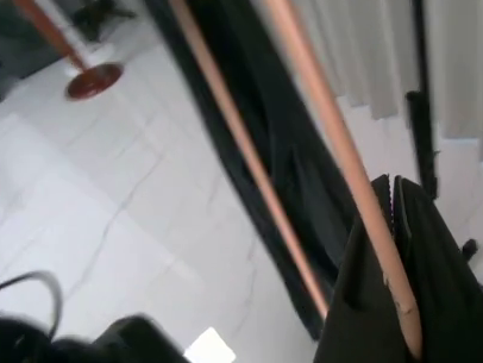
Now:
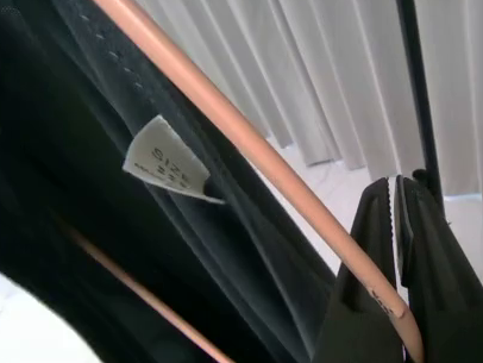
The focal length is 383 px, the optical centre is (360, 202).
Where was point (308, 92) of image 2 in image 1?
[315, 20]
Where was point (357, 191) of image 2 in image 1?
[356, 127]
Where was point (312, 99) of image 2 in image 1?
[318, 28]
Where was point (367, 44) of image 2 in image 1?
out of view
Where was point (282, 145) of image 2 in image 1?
hidden
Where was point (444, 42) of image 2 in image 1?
out of view
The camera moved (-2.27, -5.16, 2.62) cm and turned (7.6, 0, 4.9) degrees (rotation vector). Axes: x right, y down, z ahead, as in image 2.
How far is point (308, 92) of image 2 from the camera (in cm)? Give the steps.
In image 1: (315, 20)
Lens distortion: small
Without the rotation = (315, 20) rotated by (-7.6, 0, -4.9) degrees = (305, 83)
Shift in y = 83 - 92 = -9 px, too small to triangulate
Estimated depth ~ 167.3 cm
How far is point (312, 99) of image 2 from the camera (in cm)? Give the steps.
In image 1: (318, 28)
Lens distortion: small
Without the rotation = (318, 28) rotated by (-7.6, 0, -4.9) degrees = (308, 90)
Shift in y = 90 - 99 = -9 px, too small to triangulate
Estimated depth ~ 170.5 cm
